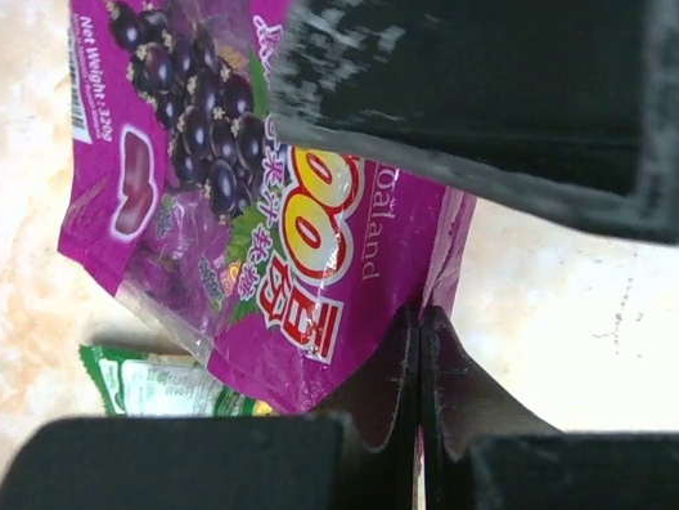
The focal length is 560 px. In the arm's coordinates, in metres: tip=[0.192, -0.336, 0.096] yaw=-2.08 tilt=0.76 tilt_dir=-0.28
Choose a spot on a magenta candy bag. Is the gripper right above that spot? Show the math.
Magenta candy bag: pixel (256, 170)
Where the gripper would land: (465, 268)
Error right in the image ≈ -0.044 m
Error up in the image ≈ 0.040 m
Image right, in the arm's axes = (cos(yaw), sin(yaw)) = (cos(-2.08), sin(-2.08)) = (-0.487, -0.873)
Image up, in the arm's axes = (-sin(yaw), cos(yaw)) = (0.873, -0.487)
Move = error right × image right + error up × image up = -0.044 × (-0.487, -0.873) + 0.040 × (0.873, -0.487) = (0.056, 0.019) m
New position = tip + move = (0.192, -0.336) + (0.056, 0.019) = (0.248, -0.317) m
Distance to move = √(0.056² + 0.019²) = 0.059 m
Lined up (within 0.02 m)? 0.059 ≥ 0.02, so no
